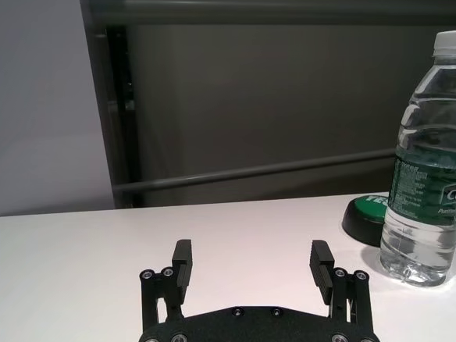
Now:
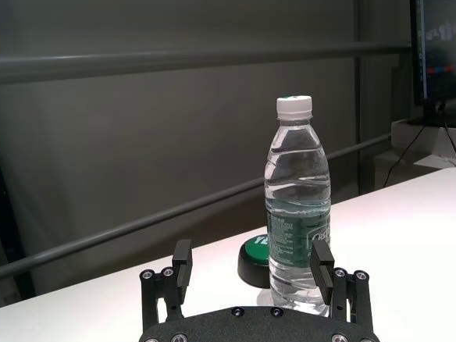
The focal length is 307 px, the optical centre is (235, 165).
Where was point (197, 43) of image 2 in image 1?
[323, 0]
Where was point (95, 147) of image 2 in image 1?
[211, 97]
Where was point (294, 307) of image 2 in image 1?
[406, 266]
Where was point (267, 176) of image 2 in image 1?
[404, 122]
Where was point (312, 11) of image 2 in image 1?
out of view
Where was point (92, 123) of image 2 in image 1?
[212, 74]
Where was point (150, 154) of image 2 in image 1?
[258, 111]
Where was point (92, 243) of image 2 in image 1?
[200, 180]
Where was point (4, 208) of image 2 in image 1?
[132, 140]
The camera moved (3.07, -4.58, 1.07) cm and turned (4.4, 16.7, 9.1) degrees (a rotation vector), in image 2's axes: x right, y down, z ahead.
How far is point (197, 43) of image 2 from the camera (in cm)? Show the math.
In image 1: (323, 0)
Lens distortion: small
Corrected for the turn = (323, 0) rotated by (-4.4, -16.7, -9.1) degrees = (207, 29)
Disparity in y = 29 - 43 = -14 px
Pixels from centre = 29 - 165 = -136 px
Depth = (focal length * move down - pixels from centre * move ahead) / disparity = (307 * (-4.58) - (-136) * 1.07) / (-14) = (-1406.06 - (-145.52)) / (-14) = -1260.54 / (-14) = 90.0 cm
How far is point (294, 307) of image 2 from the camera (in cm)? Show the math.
In image 1: (406, 266)
Lens distortion: small
Corrected for the turn = (406, 266) rotated by (-4.4, -16.7, -9.1) degrees = (319, 260)
Disparity in y = 260 - 307 = -47 px
Pixels from centre = 260 - 165 = 95 px
Depth = (focal length * move down - pixels from centre * move ahead) / disparity = (307 * (-4.58) - 95 * 1.07) / (-47) = (-1406.06 - 101.65) / (-47) = -1507.71 / (-47) = 32.1 cm
